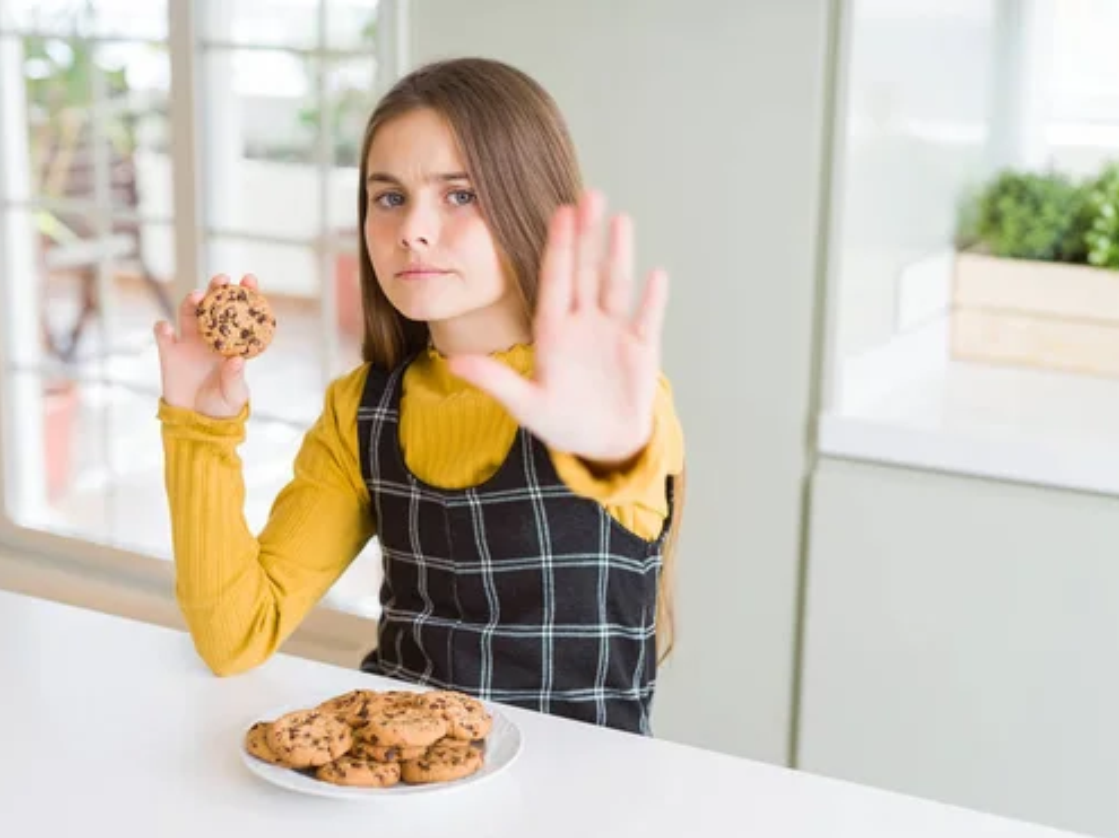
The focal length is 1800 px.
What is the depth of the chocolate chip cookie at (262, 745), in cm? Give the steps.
Endpoints: (265, 720), (265, 762)
Actual span ≈ 3.1 cm
Span in the image = 762 − 720 = 42 px
Distance = focal length × actual span / span in the image = 1800 × 3.1 / 42 = 132.9 cm
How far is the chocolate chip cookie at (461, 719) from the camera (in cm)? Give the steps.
Endpoints: (421, 700), (492, 717)
Actual span ≈ 5.4 cm
Span in the image = √((492 − 421)² + (717 − 700)²) = 73 px
Distance = focal length × actual span / span in the image = 1800 × 5.4 / 73 = 133.2 cm
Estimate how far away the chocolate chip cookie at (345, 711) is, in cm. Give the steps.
Endpoints: (316, 707), (382, 693)
Actual span ≈ 5.1 cm
Span in the image = √((382 − 316)² + (707 − 693)²) = 67 px
Distance = focal length × actual span / span in the image = 1800 × 5.1 / 67 = 137.0 cm
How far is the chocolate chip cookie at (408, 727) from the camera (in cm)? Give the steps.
Endpoints: (361, 728), (446, 733)
Actual span ≈ 6.2 cm
Span in the image = √((446 − 361)² + (733 − 728)²) = 85 px
Distance = focal length × actual span / span in the image = 1800 × 6.2 / 85 = 131.3 cm
